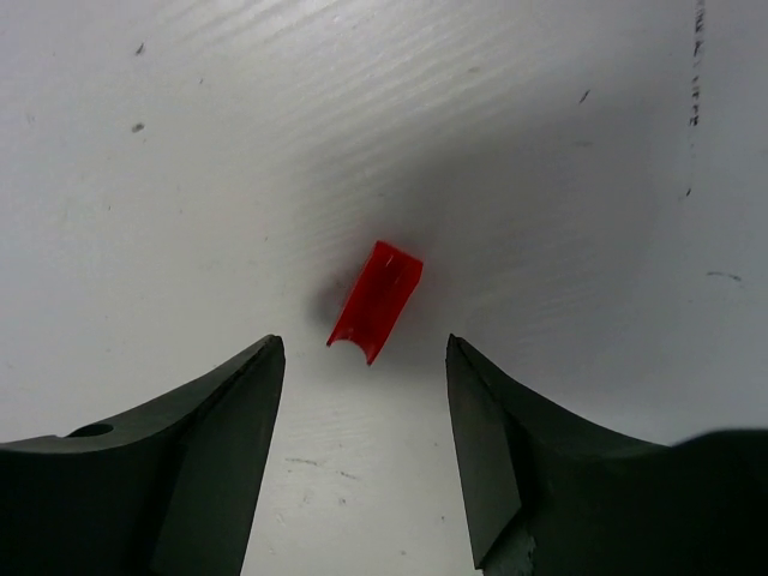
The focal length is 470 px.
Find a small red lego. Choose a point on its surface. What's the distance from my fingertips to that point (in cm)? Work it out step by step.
Where the fingertips would meet: pixel (364, 347), depth ≈ 14.9 cm
Small red lego: pixel (390, 275), depth ≈ 14.2 cm
Ahead = object depth − fingertip depth = 14.2 − 14.9 = -0.7 cm
Right of the fingertips ≈ 0.8 cm
Down from the fingertips ≈ -2.2 cm
Total distance = √(ahead² + right² + down²) = √((-0.7)² + 0.8² + (-2.2)²) = 2.4 cm
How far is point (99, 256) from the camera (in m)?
0.170
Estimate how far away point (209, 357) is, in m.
0.193
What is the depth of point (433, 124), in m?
0.119
